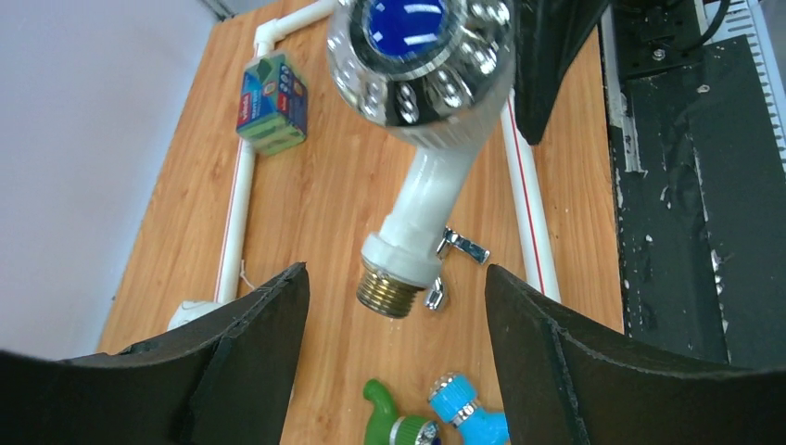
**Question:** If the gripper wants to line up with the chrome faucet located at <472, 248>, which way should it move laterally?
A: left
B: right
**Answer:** B

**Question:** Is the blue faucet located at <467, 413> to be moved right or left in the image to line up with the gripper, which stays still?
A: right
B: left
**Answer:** B

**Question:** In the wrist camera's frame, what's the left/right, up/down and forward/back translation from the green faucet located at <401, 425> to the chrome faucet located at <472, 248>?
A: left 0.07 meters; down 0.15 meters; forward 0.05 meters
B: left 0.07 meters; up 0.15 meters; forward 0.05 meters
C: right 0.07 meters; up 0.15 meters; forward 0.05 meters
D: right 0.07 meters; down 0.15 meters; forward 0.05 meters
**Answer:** C

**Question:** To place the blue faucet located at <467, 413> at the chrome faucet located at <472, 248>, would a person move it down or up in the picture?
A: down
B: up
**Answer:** B

